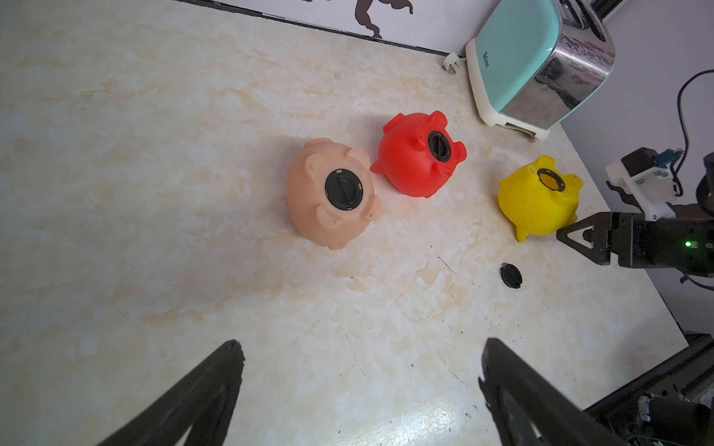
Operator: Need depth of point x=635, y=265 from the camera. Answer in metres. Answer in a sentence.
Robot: From the viewpoint of this photo, point x=635, y=265 is 0.31 m away.
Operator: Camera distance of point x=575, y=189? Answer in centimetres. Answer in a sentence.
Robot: From the lens, point x=575, y=189 is about 40 cm away.
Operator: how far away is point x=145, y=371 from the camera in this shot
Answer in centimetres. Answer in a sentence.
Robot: The camera is separated from point x=145, y=371 by 23 cm.
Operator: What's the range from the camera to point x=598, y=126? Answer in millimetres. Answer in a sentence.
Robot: From where the picture was taken, point x=598, y=126 is about 681 mm away.
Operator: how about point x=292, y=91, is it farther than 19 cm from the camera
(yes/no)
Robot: yes
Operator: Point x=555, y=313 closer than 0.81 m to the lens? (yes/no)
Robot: yes
